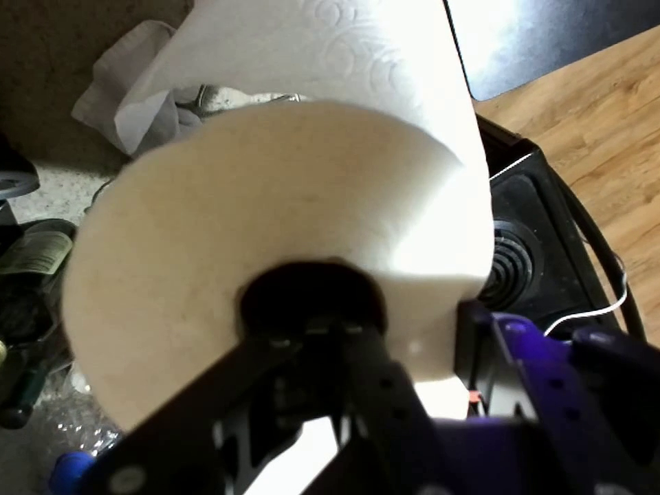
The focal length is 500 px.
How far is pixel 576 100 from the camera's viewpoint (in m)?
1.64

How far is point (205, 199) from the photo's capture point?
121 millimetres

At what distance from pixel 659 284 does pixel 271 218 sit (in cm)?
232.9

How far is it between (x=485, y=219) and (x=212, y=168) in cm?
7.0

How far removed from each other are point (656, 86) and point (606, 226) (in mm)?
497

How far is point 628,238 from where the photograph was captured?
1932 millimetres

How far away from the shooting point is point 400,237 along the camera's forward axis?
130 mm

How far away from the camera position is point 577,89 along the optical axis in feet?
5.32

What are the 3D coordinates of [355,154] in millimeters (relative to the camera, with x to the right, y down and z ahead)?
(6, -22, 120)

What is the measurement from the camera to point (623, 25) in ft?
2.26

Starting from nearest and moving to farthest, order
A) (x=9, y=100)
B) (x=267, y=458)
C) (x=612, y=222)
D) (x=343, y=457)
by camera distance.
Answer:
1. (x=343, y=457)
2. (x=267, y=458)
3. (x=9, y=100)
4. (x=612, y=222)

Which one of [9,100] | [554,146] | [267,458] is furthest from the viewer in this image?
[554,146]

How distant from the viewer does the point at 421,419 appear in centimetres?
8.9

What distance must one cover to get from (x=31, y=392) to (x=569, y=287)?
75.8 centimetres

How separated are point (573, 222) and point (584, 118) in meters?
1.10

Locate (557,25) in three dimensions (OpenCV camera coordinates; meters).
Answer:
(0.295, -0.290, 0.674)

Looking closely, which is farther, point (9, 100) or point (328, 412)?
point (9, 100)

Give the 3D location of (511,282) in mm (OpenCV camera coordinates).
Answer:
(275, 54, 781)

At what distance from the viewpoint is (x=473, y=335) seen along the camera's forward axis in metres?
0.13

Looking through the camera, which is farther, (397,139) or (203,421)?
(397,139)

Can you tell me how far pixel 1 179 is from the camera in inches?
22.67

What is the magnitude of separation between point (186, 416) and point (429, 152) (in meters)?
0.08
